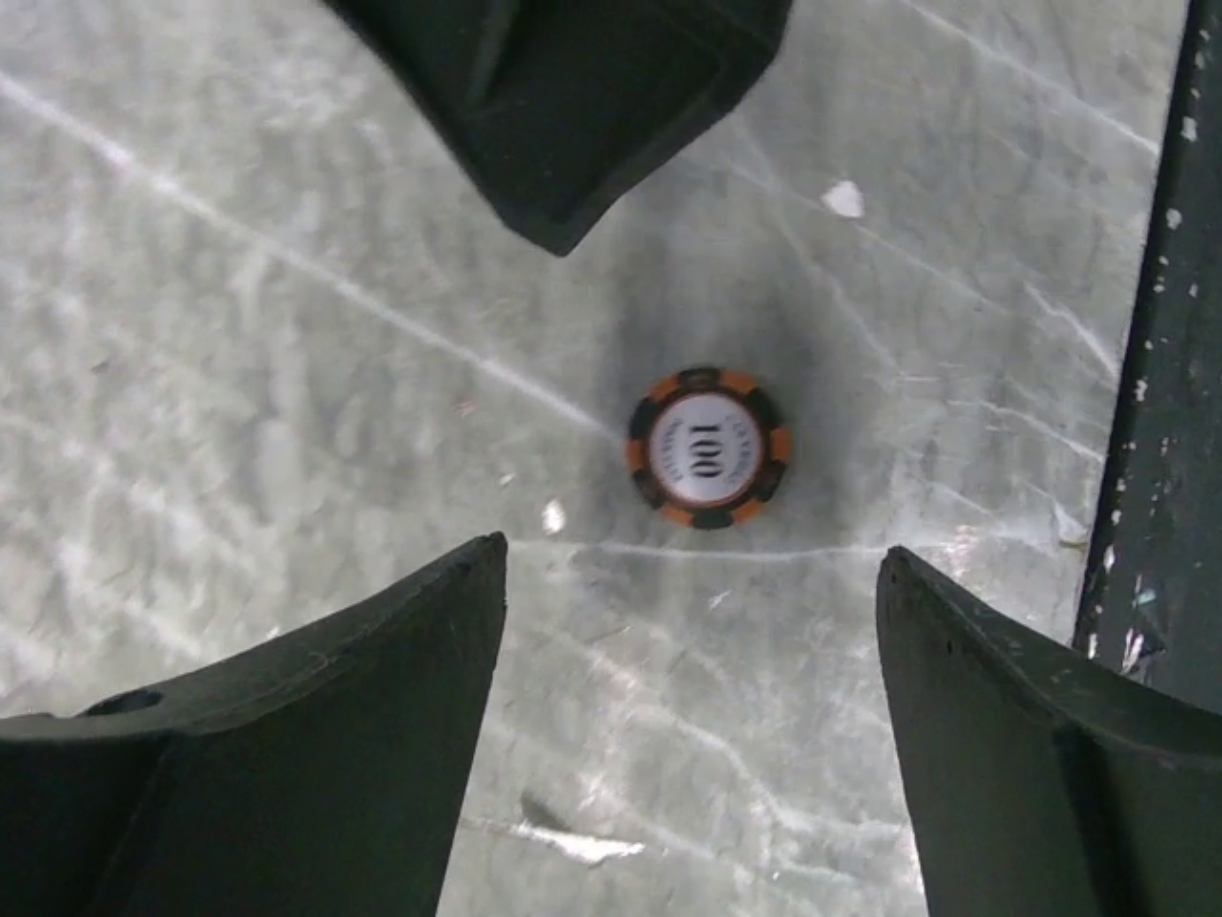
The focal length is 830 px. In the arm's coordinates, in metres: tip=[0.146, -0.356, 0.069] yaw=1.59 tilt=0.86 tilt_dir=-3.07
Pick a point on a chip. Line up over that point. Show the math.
Chip: at (711, 444)
Spot straight below the gripper: (714, 527)
Gap right in the image ~ -0.002 m
Gap up in the image ~ 0.020 m
Image right, in the arm's axes = (cos(yaw), sin(yaw)) = (cos(1.59), sin(1.59)) = (-0.019, 1.000)
Image up, in the arm's axes = (-sin(yaw), cos(yaw)) = (-1.000, -0.019)
Move = gap right * image right + gap up * image up = -0.002 * (-0.019, 1.000) + 0.020 * (-1.000, -0.019) = (-0.020, -0.002) m
Goal = tip + move = (0.146, -0.356) + (-0.020, -0.002) = (0.126, -0.358) m
Length of the move = sqrt((-0.020)**2 + (-0.002)**2) = 0.02010 m
Lined up already (within 0.02 m)? 0.02010 >= 0.02, so no
